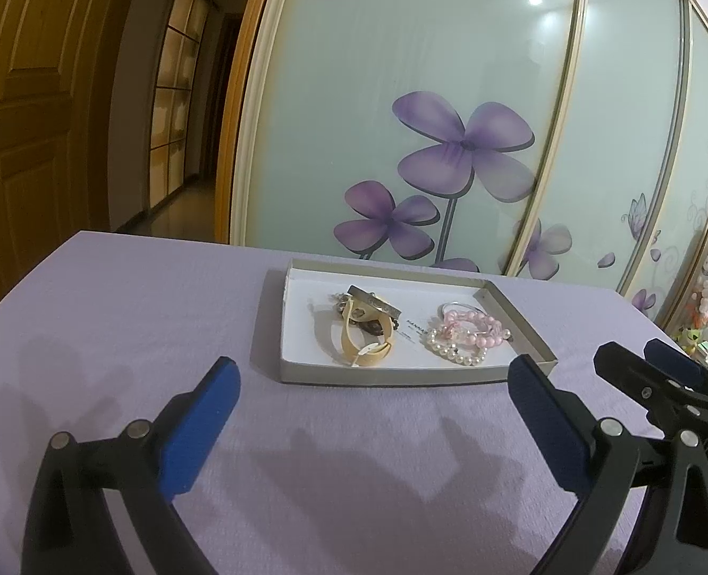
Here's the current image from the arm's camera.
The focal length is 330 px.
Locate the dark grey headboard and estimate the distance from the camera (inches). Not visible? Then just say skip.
skip

Point to the shallow grey box lid, then give the depth in inches. Not visible? Then just say skip.
[403, 376], 10.8 inches

Give a pixel on the table, and its distance along the optical axis in inches. Not visible? Then just say skip.
[111, 327], 10.4 inches

